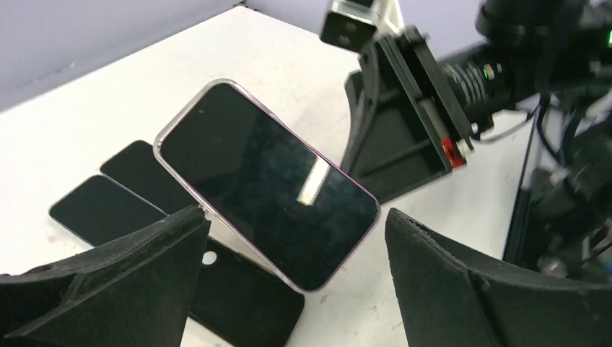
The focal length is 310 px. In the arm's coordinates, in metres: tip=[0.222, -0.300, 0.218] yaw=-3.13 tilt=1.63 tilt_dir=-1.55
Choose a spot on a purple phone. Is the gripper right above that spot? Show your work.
Purple phone: pixel (298, 210)
Where the gripper would land: (288, 259)
Offset right in the image ≈ 0.004 m
Offset up in the image ≈ 0.025 m
Image right, in the arm's axes = (cos(yaw), sin(yaw)) = (cos(-3.13), sin(-3.13)) = (-1.000, -0.012)
Image up, in the arm's axes = (-sin(yaw), cos(yaw)) = (0.012, -1.000)
Move = offset right × image right + offset up × image up = 0.004 × (-1.000, -0.012) + 0.025 × (0.012, -1.000) = (-0.004, -0.025) m
Target = tip + move = (0.222, -0.300) + (-0.004, -0.025) = (0.218, -0.325) m
Distance to move = √((-0.004)² + (-0.025)²) = 0.025 m
Lined up (within 0.02 m)? 0.025 ≥ 0.02, so no
